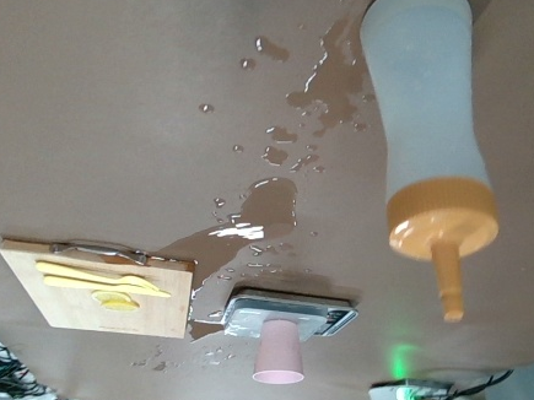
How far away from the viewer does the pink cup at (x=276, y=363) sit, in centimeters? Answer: Maybe 68 centimeters.
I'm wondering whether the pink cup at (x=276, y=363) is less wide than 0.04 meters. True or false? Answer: False
